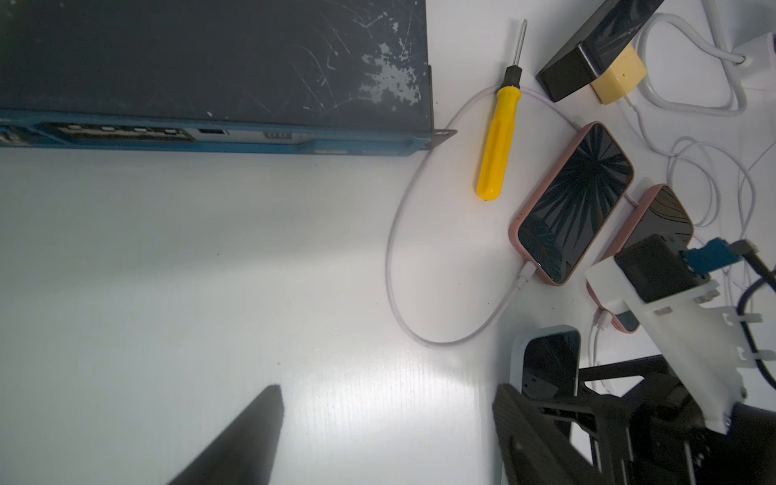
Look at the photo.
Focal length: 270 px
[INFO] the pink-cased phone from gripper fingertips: 25.1 centimeters
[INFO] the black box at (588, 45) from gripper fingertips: 28.2 centimeters
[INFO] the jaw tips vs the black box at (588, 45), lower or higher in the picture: lower
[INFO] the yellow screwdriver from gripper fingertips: 20.6 centimeters
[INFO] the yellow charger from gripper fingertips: 33.9 centimeters
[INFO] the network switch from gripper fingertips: 17.1 centimeters
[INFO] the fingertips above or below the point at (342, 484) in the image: above
